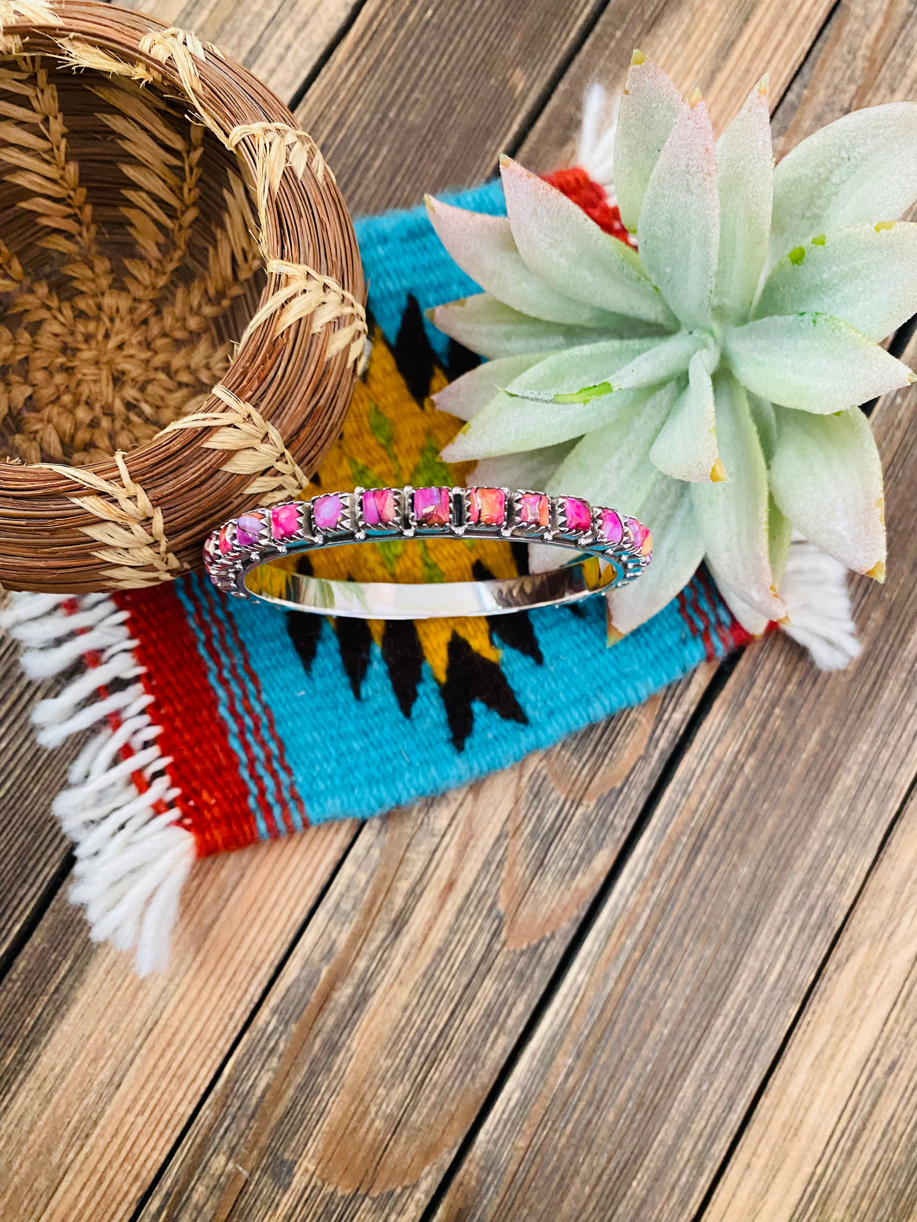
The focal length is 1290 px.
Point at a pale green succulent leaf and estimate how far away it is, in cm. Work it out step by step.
Position in the image: (739, 502)
Edges: (724, 370), (748, 605)
Size in the image = sqrt((748 - 724)^2 + (605 - 370)^2) = 236 px
Real size: about 4.0 cm
Depth = focal length * real size / size in the image = 1290 * 4.0 / 236 = 21.9 cm
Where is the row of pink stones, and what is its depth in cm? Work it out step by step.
Position in the image: (434, 517)
Edges: (221, 528), (636, 521)
Size in the image = sqrt((636 - 221)^2 + (528 - 521)^2) = 415 px
Real size: about 6.2 cm
Depth = focal length * real size / size in the image = 1290 * 6.2 / 415 = 19.3 cm
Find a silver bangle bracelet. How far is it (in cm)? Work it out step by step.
Position in the image: (424, 519)
Edges: (204, 556), (648, 545)
Size in the image = sqrt((648 - 204)^2 + (556 - 545)^2) = 444 px
Real size: about 6.8 cm
Depth = focal length * real size / size in the image = 1290 * 6.8 / 444 = 19.8 cm
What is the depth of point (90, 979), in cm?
25.3
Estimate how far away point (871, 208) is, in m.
0.20
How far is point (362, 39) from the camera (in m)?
0.27
